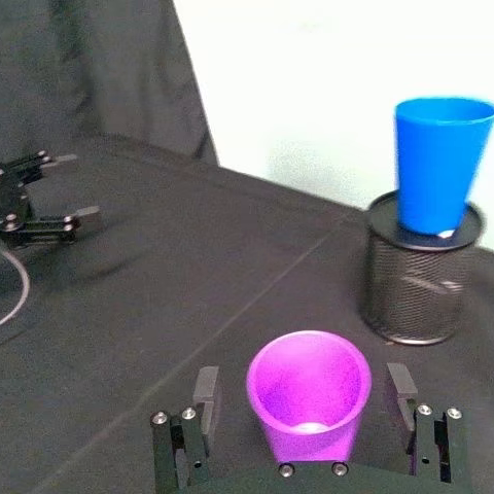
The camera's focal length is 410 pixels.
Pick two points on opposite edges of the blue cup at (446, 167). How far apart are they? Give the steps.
Physical span ≈ 9.5 cm
Edges: (446, 98), (446, 231)
Span in the image = 231 - 98 = 133 px
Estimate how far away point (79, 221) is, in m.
0.36
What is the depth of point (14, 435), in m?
0.29
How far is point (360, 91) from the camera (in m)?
0.73
